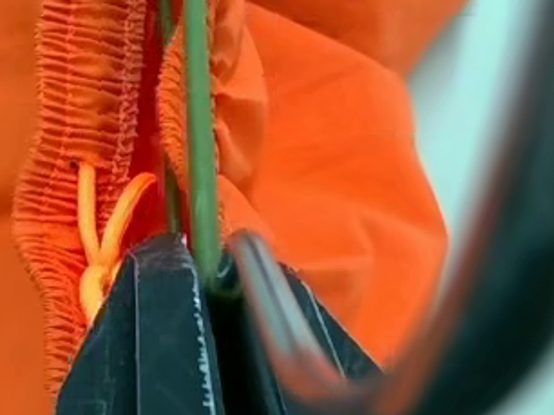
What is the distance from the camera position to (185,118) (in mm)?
103

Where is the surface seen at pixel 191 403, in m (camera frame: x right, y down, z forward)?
(-0.008, 0.017, 0.063)

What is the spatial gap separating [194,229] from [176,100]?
0.084 ft

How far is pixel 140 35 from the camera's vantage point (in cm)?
12.4

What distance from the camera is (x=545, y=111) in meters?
0.080

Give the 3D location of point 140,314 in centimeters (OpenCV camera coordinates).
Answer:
(-1.4, 1.1, 7.2)

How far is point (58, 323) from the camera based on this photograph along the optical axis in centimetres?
11.5

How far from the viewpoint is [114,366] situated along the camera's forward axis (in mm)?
67

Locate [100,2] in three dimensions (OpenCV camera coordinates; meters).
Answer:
(-0.031, -0.037, 0.124)

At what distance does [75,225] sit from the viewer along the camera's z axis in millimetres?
121

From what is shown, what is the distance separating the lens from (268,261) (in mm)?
85

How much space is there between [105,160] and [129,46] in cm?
2.1

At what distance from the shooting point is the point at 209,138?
100mm

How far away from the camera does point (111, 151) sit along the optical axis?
0.400 ft
